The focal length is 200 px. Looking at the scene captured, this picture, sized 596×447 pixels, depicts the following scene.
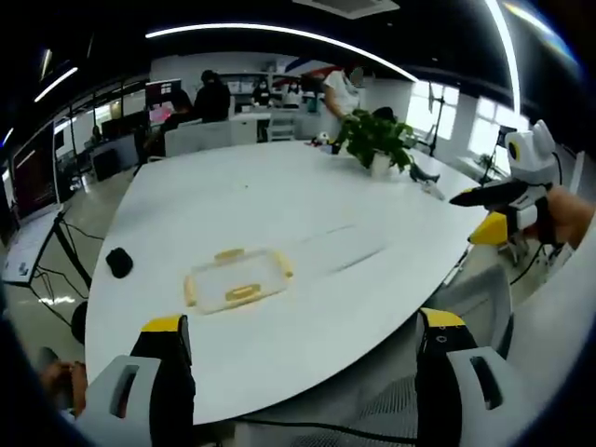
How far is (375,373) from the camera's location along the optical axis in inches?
8.83

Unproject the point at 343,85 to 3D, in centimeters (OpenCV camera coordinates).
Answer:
(34.2, -119.2, 136.3)

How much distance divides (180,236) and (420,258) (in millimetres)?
602

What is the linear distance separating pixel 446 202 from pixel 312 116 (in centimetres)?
257.7

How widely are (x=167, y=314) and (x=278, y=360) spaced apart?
20.7cm

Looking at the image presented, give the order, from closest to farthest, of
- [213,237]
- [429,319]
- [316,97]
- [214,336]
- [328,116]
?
[429,319] → [214,336] → [213,237] → [328,116] → [316,97]

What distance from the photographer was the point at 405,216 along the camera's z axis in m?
0.59

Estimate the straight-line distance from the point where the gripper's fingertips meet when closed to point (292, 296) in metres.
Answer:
0.22

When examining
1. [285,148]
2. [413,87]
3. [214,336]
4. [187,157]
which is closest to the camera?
[214,336]

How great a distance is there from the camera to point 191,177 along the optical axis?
0.69 metres

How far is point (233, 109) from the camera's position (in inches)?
102.00

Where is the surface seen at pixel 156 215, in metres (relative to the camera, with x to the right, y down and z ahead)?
(-0.440, -0.027, 0.475)

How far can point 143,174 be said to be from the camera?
28.48 inches

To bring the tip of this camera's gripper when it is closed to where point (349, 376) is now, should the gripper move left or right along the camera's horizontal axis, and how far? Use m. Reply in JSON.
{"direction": "right", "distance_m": 0.072}

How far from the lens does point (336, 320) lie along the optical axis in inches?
11.63

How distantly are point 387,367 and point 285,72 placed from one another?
572.7 centimetres

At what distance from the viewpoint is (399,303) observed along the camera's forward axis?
1.069ft

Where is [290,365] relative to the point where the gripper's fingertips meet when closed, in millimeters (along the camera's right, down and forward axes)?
(-16, 150, 104)

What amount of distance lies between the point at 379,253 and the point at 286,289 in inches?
9.26

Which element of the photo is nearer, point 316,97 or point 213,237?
point 213,237

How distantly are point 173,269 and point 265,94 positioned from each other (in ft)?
14.03

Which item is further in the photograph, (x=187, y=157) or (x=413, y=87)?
(x=413, y=87)

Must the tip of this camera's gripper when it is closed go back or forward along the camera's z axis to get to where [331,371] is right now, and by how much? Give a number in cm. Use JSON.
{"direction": "forward", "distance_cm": 10.0}

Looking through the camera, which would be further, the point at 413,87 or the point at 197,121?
the point at 413,87

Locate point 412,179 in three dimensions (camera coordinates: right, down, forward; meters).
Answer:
(0.572, -0.238, 0.909)

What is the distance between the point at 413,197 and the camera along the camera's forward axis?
28.21 inches

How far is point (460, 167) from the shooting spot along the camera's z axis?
2.79m
